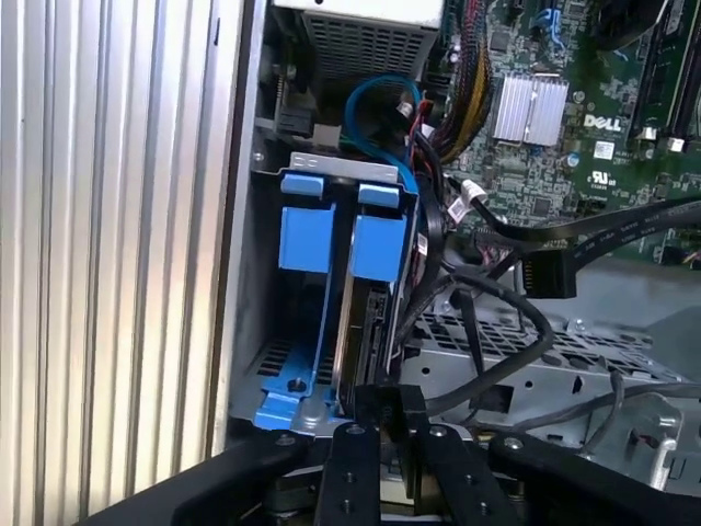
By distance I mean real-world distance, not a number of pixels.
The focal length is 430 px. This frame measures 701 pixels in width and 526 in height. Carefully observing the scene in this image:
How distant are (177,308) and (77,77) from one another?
0.614 feet

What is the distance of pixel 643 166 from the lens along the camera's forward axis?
11.92 inches

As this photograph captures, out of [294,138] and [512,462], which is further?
[294,138]

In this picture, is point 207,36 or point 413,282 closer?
point 413,282

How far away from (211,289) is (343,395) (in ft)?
0.612

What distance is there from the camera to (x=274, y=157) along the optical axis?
0.192 m

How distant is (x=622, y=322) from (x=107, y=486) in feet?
1.473

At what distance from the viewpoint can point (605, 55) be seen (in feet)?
0.952

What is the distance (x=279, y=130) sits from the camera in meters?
0.187

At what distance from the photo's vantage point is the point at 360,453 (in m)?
0.103

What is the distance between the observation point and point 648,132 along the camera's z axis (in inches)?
11.05

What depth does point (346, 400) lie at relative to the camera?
0.647 ft

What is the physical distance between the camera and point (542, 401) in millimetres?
251

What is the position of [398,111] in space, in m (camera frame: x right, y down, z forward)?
(0.026, -0.088, 0.242)

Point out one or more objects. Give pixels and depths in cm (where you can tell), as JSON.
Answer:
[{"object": "disk", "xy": [367, 319], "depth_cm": 19.1}, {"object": "black cables", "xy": [472, 331]}]

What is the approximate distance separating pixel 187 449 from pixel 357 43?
1.117 feet

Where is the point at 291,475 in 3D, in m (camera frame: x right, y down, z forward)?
(-0.014, 0.050, 0.105)

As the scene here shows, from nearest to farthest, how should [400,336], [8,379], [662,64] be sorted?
1. [400,336]
2. [662,64]
3. [8,379]
